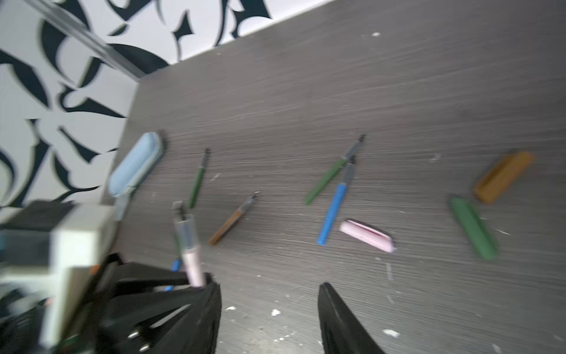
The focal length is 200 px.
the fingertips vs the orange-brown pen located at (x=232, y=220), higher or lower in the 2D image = lower
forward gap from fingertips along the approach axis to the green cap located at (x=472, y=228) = 95 mm
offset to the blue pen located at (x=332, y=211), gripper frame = right by 79 mm; down by 69 mm; forward by 159 mm
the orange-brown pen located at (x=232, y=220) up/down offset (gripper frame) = down by 124 mm
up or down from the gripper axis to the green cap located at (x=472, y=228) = down
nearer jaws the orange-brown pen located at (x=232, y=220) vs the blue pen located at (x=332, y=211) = the blue pen
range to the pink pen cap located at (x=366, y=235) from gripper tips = 185 mm
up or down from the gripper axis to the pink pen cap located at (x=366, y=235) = down
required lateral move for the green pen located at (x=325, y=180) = right
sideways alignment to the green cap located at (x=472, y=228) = right by 199 mm
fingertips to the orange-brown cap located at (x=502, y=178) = 257 mm
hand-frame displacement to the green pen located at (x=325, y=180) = right by 74 mm; down by 43 mm; forward by 195 mm
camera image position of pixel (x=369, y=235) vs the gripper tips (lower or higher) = higher
